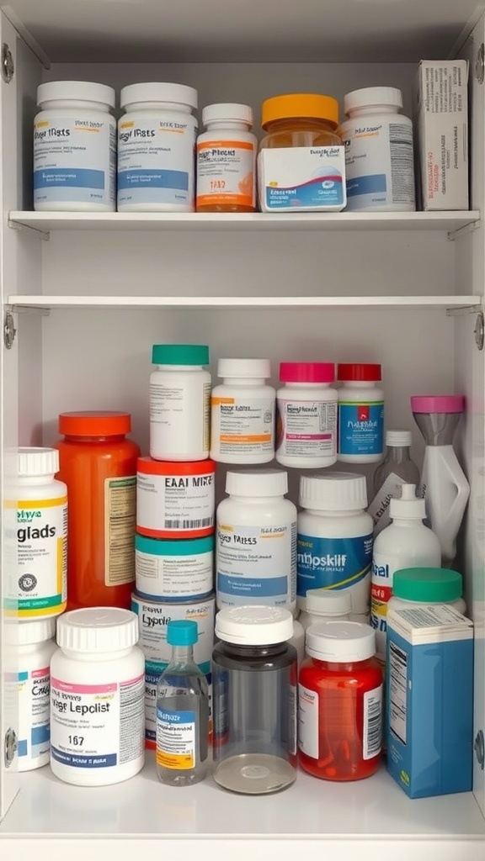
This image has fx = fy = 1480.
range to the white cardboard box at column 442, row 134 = 118cm.
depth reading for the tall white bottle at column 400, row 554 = 122cm.
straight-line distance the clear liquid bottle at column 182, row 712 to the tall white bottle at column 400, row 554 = 22cm.
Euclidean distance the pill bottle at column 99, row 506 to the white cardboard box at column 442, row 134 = 42cm.
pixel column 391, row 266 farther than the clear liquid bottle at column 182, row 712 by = 18cm.
